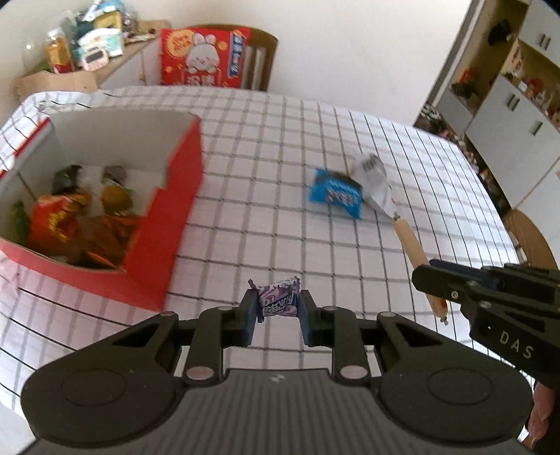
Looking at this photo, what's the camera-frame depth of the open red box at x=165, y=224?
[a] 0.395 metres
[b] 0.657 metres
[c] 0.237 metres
[c] 0.237 metres
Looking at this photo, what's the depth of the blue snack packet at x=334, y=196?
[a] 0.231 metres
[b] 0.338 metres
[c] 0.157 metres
[b] 0.338 metres
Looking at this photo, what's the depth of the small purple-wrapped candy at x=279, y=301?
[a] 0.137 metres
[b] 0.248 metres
[a] 0.137 metres
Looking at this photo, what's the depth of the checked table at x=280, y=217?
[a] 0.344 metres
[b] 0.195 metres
[a] 0.344 metres
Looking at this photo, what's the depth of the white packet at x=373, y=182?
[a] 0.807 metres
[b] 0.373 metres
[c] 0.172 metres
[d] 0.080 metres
[b] 0.373 metres
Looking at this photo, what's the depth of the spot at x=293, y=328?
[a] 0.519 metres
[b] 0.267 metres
[b] 0.267 metres
